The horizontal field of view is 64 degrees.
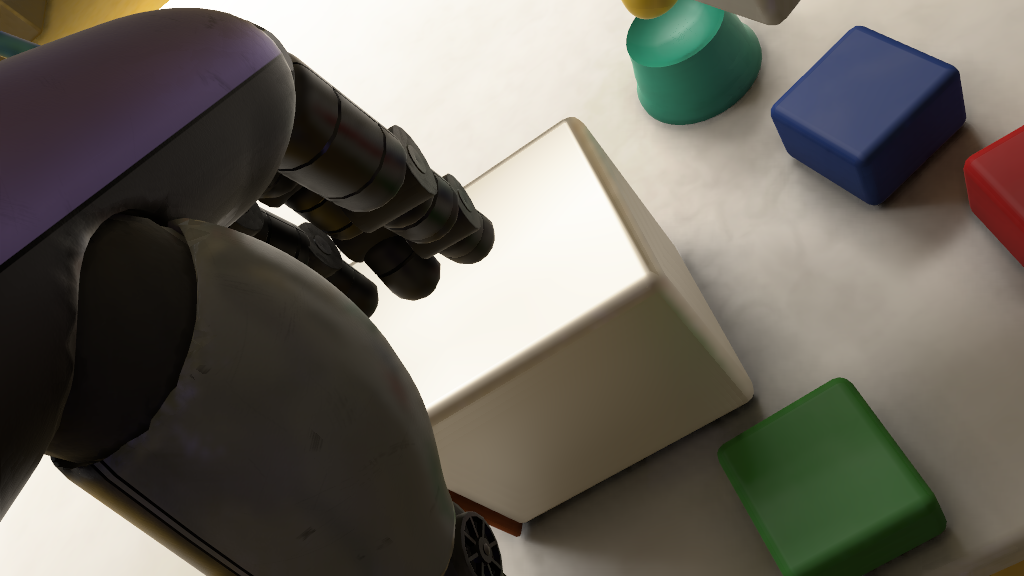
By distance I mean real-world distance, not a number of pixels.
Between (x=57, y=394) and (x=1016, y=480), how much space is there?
19.65 inches

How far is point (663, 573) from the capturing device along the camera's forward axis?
1.761ft

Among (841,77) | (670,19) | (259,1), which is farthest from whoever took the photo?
(259,1)

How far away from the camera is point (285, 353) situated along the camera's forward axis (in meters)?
0.128

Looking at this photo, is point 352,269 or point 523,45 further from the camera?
point 523,45

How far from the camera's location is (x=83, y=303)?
0.114 m

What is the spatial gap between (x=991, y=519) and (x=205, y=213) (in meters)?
0.466

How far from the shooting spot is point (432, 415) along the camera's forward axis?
1.520 ft

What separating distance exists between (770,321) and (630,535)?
0.177 m

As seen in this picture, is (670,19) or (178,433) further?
(670,19)

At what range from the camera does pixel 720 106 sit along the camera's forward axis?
679 millimetres

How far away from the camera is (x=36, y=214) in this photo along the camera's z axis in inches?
4.29

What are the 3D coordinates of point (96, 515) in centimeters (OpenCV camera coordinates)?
(-43.7, 23.9, 86.8)

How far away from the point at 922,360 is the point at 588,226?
0.233m

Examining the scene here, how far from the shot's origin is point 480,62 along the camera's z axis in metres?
0.882

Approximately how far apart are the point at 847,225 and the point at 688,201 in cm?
12.6

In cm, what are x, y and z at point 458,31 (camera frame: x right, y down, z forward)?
(-6.0, -28.9, 92.8)

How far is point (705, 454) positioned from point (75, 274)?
498mm

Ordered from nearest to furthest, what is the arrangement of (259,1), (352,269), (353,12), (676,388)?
(352,269), (676,388), (353,12), (259,1)

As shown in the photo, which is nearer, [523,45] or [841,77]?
[841,77]

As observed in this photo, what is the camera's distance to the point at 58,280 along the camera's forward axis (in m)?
0.109

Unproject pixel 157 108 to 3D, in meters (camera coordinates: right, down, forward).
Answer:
(-0.061, -0.031, 0.143)

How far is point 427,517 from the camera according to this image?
154 mm
